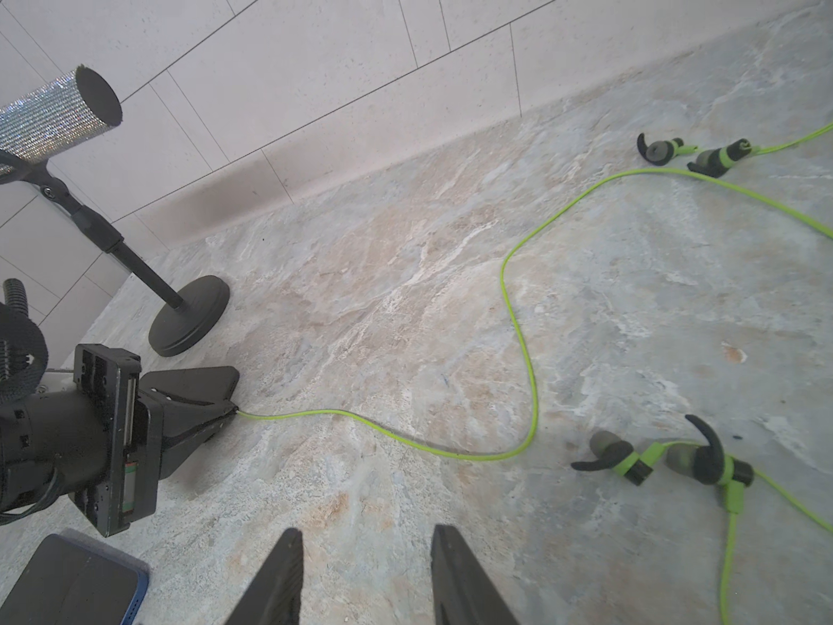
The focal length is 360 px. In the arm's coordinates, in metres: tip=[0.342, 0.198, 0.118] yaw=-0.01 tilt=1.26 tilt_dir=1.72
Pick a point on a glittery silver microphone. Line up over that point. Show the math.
Glittery silver microphone: pixel (72, 109)
Going straight down, the gripper lands at: (472, 611)
Gap right in the picture ≈ -0.187 m
Gap up in the picture ≈ 0.268 m
Picture right, in the arm's axes = (cos(yaw), sin(yaw)) = (cos(-0.01), sin(-0.01)) = (1.000, -0.010)
Picture up, in the arm's axes = (-sin(yaw), cos(yaw)) = (0.010, 1.000)
Move = gap right × picture right + gap up × picture up = -0.187 × (1.000, -0.010) + 0.268 × (0.010, 1.000) = (-0.184, 0.270) m
New position = tip + move = (0.342, 0.198) + (-0.184, 0.270) = (0.158, 0.468) m
Distance to move = √((-0.184)² + 0.270²) = 0.327 m
Already lined up (within 0.02 m)? 0.327 ≥ 0.02, so no
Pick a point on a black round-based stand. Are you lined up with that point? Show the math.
Black round-based stand: pixel (182, 324)
Going straight down, the gripper lands at: (472, 611)
Gap right in the picture ≈ -0.284 m
Gap up in the picture ≈ 0.274 m
Picture right, in the arm's axes = (cos(yaw), sin(yaw)) = (cos(-0.01), sin(-0.01)) = (1.000, -0.010)
Picture up, in the arm's axes = (-sin(yaw), cos(yaw)) = (0.010, 1.000)
Move = gap right × picture right + gap up × picture up = -0.284 × (1.000, -0.010) + 0.274 × (0.010, 1.000) = (-0.281, 0.277) m
New position = tip + move = (0.342, 0.198) + (-0.281, 0.277) = (0.061, 0.475) m
Distance to move = √((-0.281)² + 0.277²) = 0.395 m
Lined up (within 0.02 m)? 0.395 ≥ 0.02, so no
